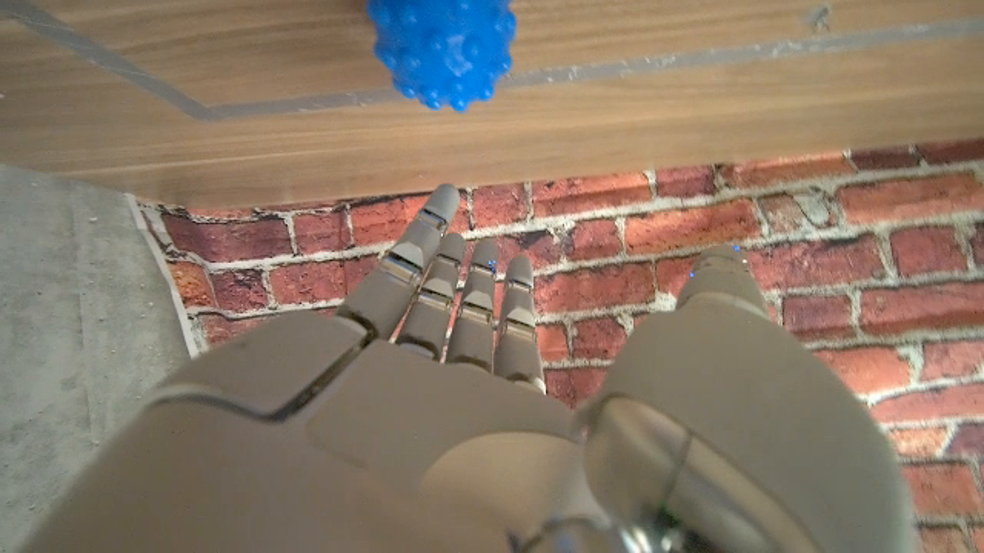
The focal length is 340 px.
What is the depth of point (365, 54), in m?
0.208
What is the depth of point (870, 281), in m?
0.456
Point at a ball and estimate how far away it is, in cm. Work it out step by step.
Location: (448, 49)
Opposite edges: (375, 56), (511, 56)
Size in pixels = 511 − 375 = 136 px
Actual size ≈ 5.5 cm
Distance = focal length × actual size ÷ size in pixels = 340 × 5.5 ÷ 136 = 13.8 cm
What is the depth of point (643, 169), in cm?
49.2
